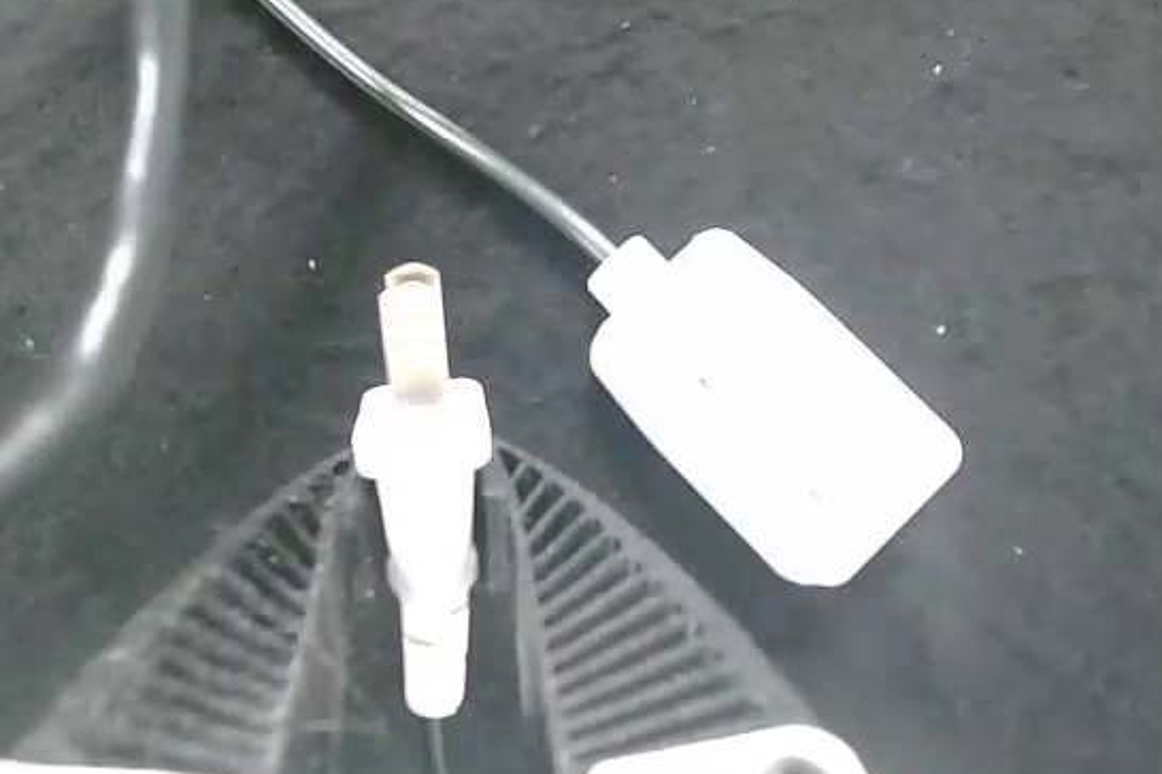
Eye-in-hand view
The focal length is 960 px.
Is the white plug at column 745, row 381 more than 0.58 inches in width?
yes
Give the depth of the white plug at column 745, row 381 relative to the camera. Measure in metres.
0.135 metres
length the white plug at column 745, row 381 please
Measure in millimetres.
56 millimetres
